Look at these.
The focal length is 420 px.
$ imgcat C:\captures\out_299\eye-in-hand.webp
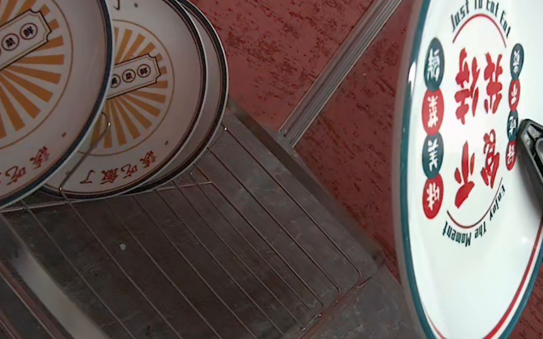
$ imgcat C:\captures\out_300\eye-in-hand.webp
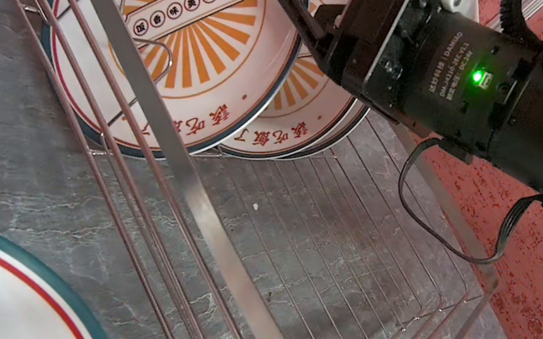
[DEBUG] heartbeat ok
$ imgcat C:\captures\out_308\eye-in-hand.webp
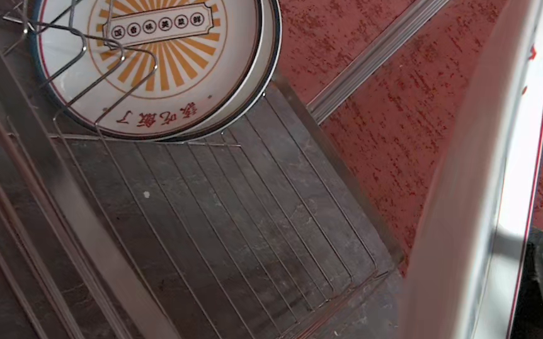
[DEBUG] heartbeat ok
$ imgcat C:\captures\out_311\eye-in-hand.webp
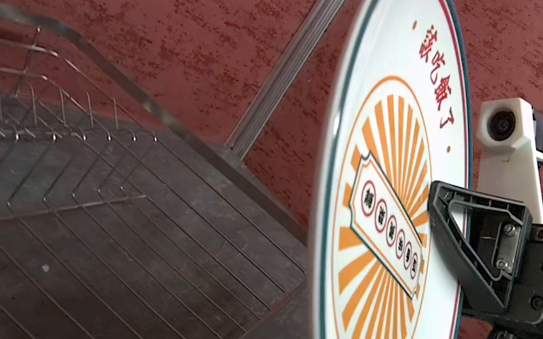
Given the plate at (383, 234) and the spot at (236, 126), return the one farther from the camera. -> The spot at (236, 126).
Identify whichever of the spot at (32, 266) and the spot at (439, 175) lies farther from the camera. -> The spot at (32, 266).
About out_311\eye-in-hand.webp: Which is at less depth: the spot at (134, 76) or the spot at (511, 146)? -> The spot at (511, 146).
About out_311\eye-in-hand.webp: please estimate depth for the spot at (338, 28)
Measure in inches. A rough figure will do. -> Approx. 35 in.
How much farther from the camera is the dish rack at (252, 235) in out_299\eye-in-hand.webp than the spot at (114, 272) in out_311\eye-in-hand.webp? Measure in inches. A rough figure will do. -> 4 in.
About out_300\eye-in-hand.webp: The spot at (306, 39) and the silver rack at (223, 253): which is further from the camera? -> The spot at (306, 39).
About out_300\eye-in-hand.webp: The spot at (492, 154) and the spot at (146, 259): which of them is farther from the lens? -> The spot at (146, 259).
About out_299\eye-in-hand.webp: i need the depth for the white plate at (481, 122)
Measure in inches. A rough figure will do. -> Approx. 7 in.
